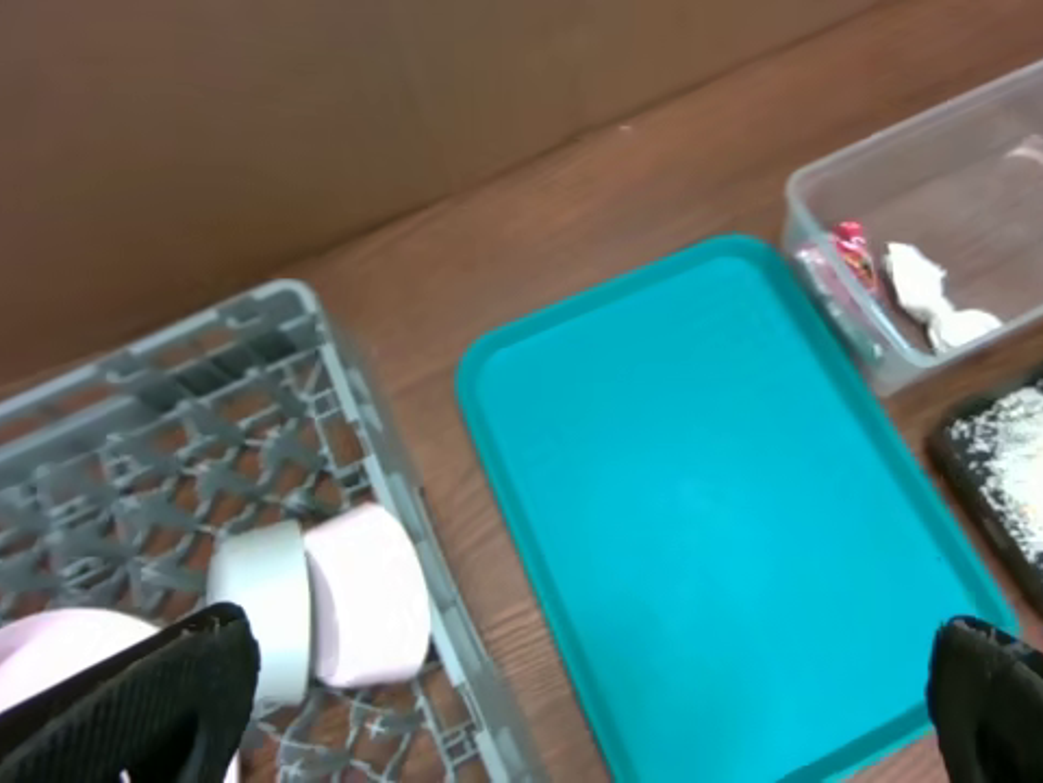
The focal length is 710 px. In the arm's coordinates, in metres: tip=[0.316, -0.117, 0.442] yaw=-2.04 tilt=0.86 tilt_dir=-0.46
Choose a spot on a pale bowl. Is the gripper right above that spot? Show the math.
Pale bowl: at (370, 592)
Where the gripper would land: (602, 688)
Error right in the image ≈ -0.138 m
Error up in the image ≈ 0.051 m
Image right, in the arm's axes = (cos(yaw), sin(yaw)) = (cos(-2.04), sin(-2.04)) = (-0.452, -0.892)
Image up, in the arm's axes = (-sin(yaw), cos(yaw)) = (0.892, -0.452)
Move = error right * image right + error up * image up = -0.138 * (-0.452, -0.892) + 0.051 * (0.892, -0.452) = (0.108, 0.100) m
Goal = tip + move = (0.316, -0.117) + (0.108, 0.100) = (0.424, -0.017) m
Length of the move = sqrt(0.108^2 + 0.100^2) = 0.147 m
Lined up (within 0.02 m)? 0.147 >= 0.02, so no
